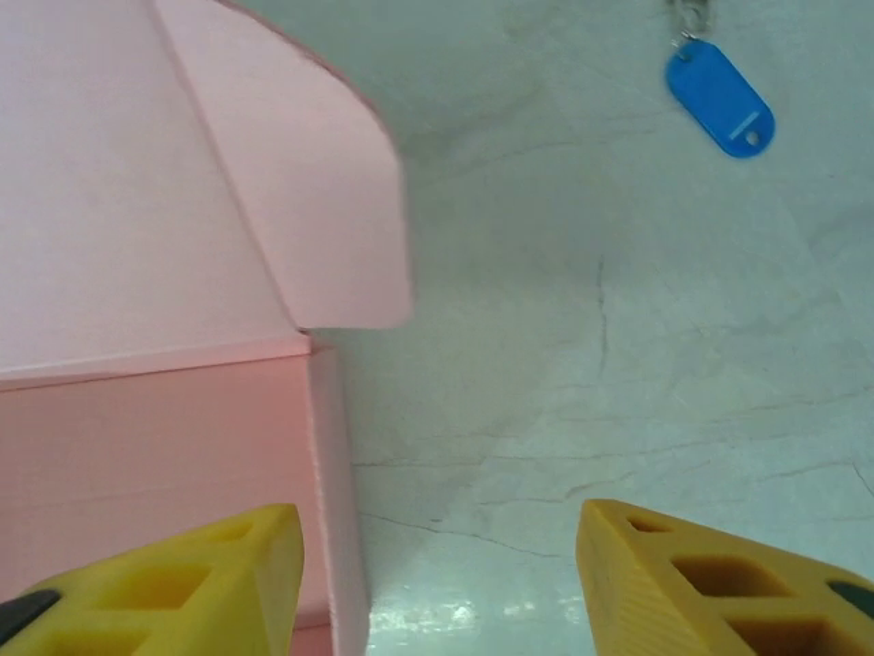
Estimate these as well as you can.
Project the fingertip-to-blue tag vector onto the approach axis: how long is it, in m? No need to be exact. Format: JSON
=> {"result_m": 0.15}
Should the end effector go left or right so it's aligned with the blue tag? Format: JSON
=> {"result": "right"}
